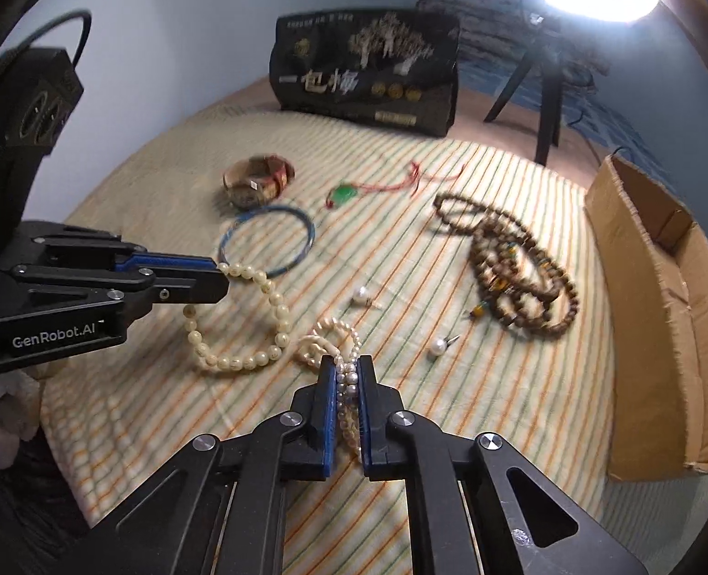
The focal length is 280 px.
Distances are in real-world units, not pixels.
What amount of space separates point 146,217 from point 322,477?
0.927 ft

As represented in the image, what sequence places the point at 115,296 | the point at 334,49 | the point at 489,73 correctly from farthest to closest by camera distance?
the point at 489,73, the point at 334,49, the point at 115,296

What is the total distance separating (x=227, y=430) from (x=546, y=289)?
209 mm

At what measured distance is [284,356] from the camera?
0.477 feet

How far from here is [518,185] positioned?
22.1cm

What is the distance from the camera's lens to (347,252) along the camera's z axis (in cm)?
18.2

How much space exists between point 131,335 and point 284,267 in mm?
126

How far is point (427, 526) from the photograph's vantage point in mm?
41

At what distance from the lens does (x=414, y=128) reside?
0.901ft

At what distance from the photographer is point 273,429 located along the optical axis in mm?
72

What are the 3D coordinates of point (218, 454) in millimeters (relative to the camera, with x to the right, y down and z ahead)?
(-36, 45, 61)

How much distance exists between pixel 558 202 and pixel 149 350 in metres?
0.354

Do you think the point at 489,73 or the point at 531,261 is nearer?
the point at 531,261

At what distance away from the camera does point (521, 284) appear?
151 millimetres

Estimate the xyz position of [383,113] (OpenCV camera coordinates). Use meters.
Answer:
(0.034, -0.193, 0.272)

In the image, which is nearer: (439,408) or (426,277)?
(439,408)

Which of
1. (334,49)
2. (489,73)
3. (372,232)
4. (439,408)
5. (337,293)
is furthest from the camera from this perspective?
(489,73)

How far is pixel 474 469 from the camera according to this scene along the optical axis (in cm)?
6.2

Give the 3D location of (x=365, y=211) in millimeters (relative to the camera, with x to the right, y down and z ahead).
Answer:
(9, -56, 204)

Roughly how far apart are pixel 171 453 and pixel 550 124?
1.449ft

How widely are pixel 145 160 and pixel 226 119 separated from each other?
136mm

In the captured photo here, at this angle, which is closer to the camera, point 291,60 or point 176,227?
point 176,227

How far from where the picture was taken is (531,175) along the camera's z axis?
0.762ft
